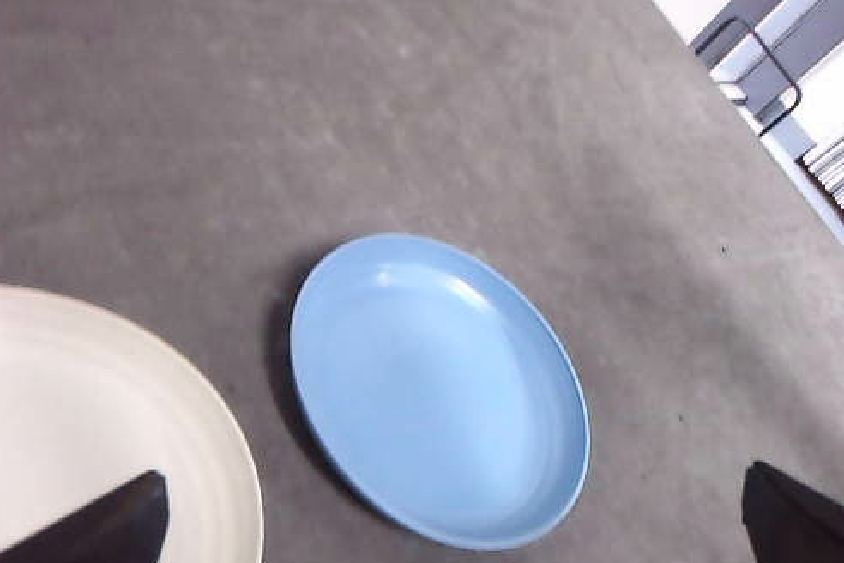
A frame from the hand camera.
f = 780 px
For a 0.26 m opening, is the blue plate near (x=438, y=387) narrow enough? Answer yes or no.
Yes

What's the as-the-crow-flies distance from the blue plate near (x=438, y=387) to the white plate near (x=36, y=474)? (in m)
0.214

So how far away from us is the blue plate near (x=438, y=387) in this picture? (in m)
0.462

